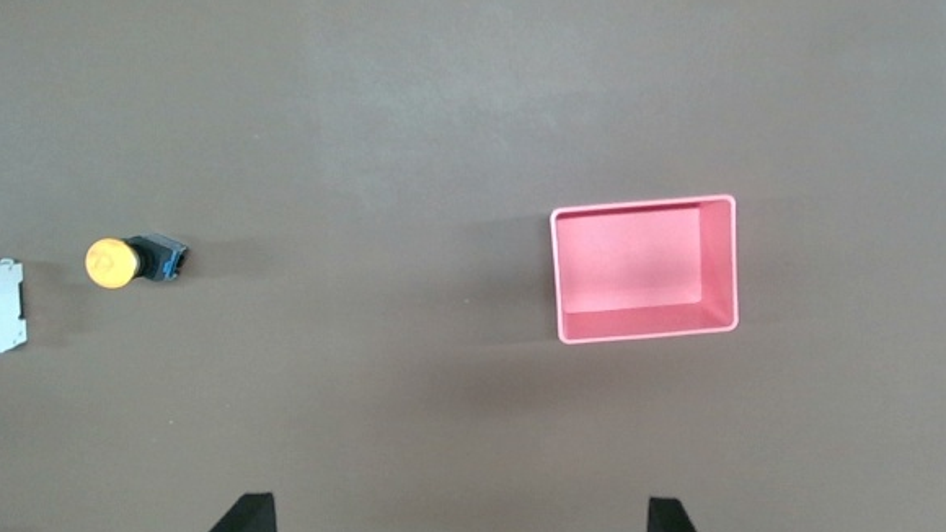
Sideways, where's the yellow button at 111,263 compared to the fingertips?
Should be 297 mm left.
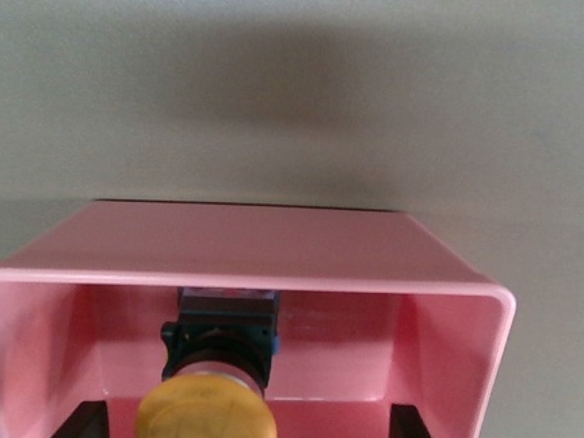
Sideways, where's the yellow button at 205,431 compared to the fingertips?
Should be 11 mm left.
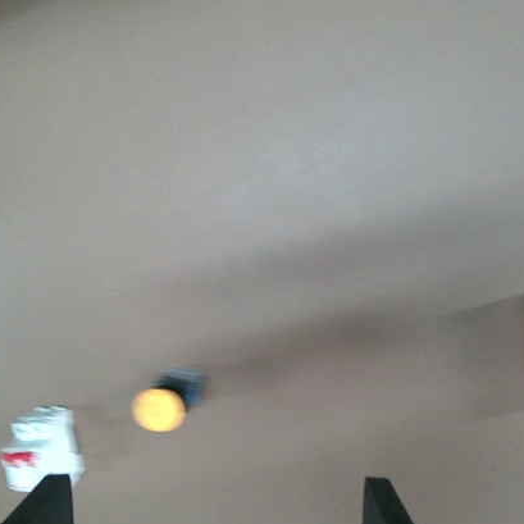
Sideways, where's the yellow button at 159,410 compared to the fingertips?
Should be 71 mm left.
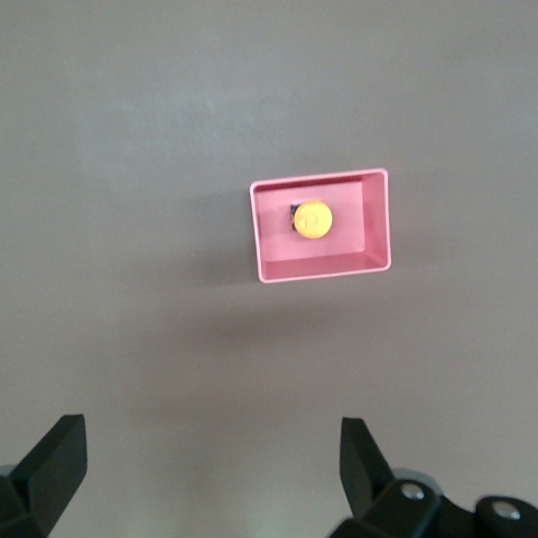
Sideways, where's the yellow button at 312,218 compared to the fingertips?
Should be 81 mm right.
